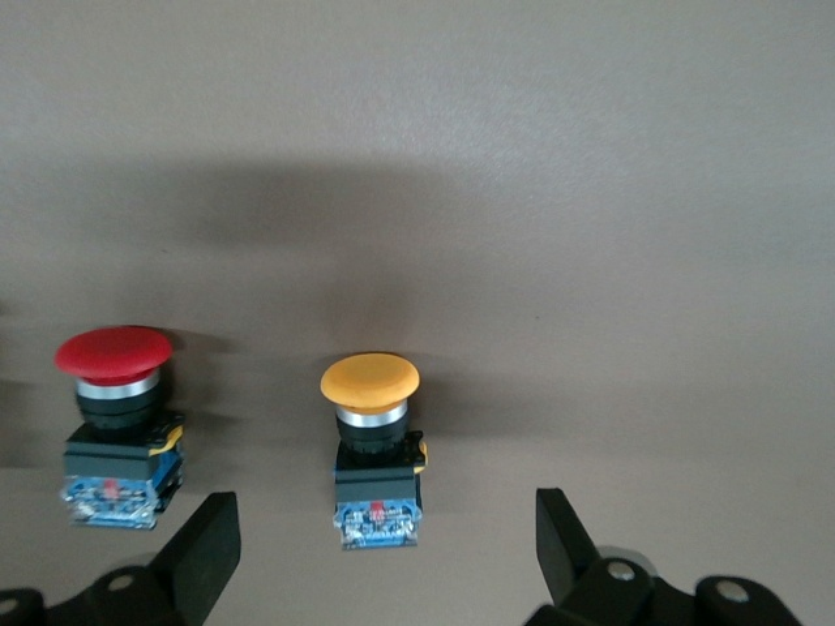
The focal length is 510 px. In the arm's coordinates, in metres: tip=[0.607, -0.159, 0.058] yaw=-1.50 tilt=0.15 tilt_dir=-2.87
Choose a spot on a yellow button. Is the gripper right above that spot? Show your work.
Yellow button: at (367, 384)
Spot straight below the gripper: (389, 435)
Error right in the image ≈ -0.008 m
Error up in the image ≈ 0.023 m
Image right, in the arm's axes = (cos(yaw), sin(yaw)) = (cos(-1.50), sin(-1.50)) = (0.071, -0.997)
Image up, in the arm's axes = (-sin(yaw), cos(yaw)) = (0.997, 0.071)
Move = error right × image right + error up × image up = -0.008 × (0.071, -0.997) + 0.023 × (0.997, 0.071) = (0.022, 0.010) m
Target = tip + move = (0.607, -0.159) + (0.022, 0.010) = (0.629, -0.149) m
Length of the move = √(0.022² + 0.010²) = 0.024 m
Lined up (within 0.02 m)? 0.024 ≥ 0.02, so no
